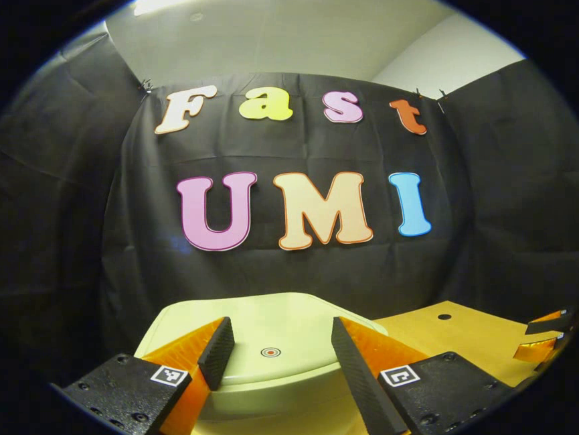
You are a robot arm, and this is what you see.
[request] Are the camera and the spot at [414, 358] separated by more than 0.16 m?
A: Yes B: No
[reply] B: No
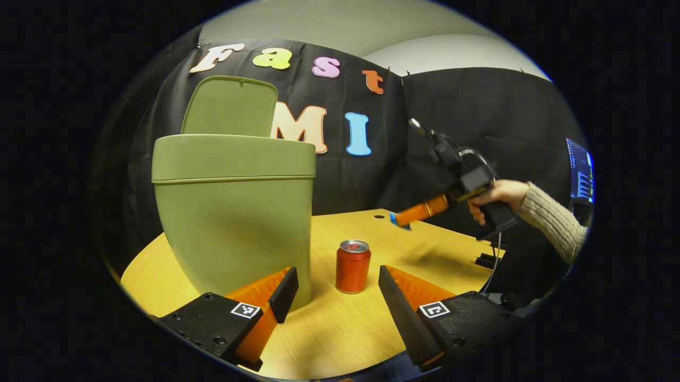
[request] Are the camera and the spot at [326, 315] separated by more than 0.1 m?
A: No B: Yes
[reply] B: Yes
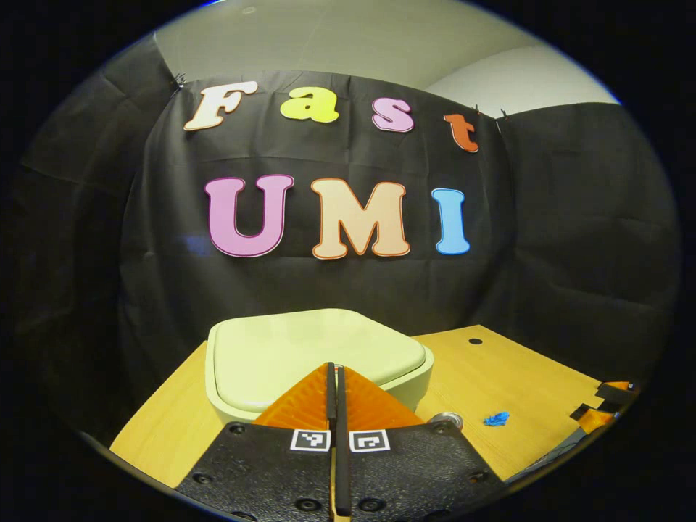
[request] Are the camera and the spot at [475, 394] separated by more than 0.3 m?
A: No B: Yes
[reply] B: Yes
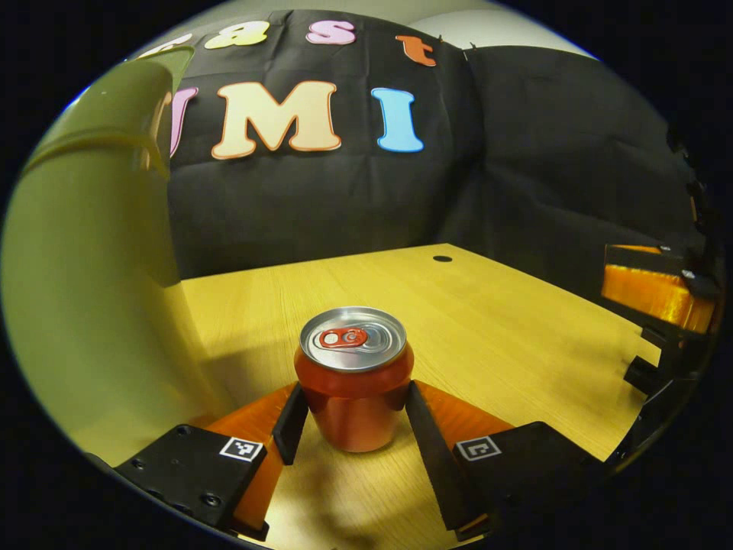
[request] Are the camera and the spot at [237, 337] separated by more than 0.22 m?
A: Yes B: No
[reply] A: Yes
